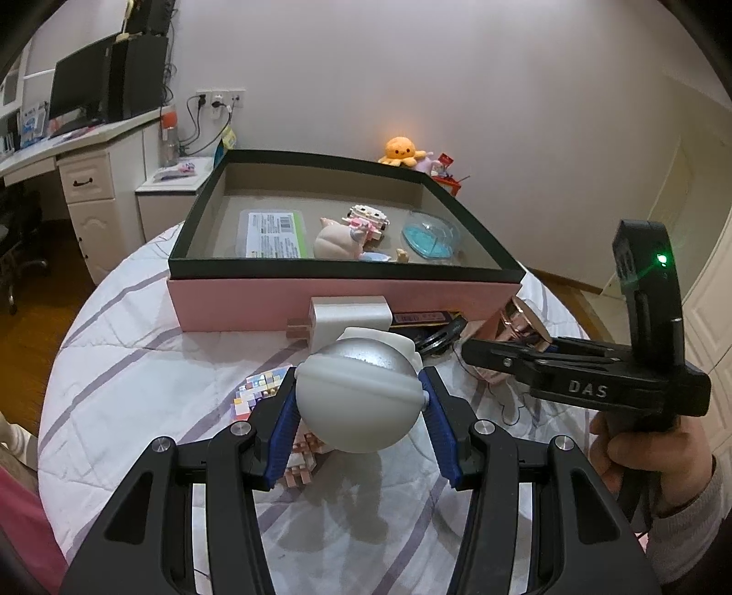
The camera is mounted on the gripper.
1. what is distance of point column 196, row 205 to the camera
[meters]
0.180 meters
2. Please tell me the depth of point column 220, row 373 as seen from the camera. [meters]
0.153 meters
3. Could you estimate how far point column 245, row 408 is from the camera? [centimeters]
12.6 centimeters
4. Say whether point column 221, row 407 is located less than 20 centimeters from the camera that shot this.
Yes
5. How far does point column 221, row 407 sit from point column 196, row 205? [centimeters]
14.7 centimeters
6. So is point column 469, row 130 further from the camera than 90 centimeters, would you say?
Yes
